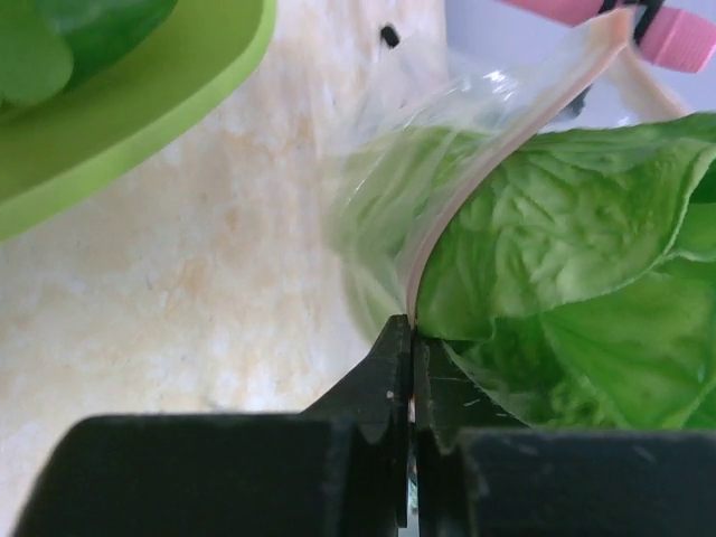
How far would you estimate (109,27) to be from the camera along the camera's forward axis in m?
0.173

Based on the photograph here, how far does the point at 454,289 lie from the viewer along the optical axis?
0.129 meters

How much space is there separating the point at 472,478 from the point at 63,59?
0.147 m

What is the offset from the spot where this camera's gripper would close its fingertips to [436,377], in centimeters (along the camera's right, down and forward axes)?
(-0.1, 0.2, -5.4)

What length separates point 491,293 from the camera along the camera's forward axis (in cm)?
12.4

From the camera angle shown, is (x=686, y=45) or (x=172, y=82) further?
(x=686, y=45)

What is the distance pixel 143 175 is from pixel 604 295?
22.5 cm

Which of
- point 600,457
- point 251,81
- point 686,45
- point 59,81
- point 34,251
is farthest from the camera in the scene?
point 686,45

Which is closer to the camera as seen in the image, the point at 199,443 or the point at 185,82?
the point at 199,443

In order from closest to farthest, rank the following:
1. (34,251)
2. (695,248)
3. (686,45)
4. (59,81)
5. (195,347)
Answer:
1. (695,248)
2. (59,81)
3. (34,251)
4. (195,347)
5. (686,45)

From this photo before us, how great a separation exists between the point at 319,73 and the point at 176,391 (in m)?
0.273

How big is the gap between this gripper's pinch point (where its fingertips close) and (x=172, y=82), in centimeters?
13.0

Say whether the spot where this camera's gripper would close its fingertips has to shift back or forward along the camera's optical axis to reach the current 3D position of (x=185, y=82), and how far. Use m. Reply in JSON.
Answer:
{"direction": "forward", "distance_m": 0.037}

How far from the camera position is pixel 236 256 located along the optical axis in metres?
0.313

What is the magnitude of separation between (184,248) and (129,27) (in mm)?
124

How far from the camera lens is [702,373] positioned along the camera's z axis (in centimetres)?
11.4

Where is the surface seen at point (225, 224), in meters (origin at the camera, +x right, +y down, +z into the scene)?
(-0.080, -0.027, 0.306)

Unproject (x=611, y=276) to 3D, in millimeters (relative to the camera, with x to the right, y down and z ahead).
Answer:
(64, 2, 115)

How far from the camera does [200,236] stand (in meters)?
0.287

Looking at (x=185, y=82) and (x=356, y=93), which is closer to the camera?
(x=185, y=82)

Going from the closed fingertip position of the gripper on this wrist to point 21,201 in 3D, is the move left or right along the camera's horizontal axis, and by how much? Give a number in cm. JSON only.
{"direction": "left", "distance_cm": 9.8}

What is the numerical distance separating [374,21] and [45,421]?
1.491 ft

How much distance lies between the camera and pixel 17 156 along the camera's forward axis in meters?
0.153

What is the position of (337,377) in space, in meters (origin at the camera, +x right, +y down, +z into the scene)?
(-0.017, 0.094, 0.420)

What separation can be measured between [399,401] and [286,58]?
0.338 meters

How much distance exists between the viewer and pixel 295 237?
372 mm

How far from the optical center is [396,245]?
0.145 meters
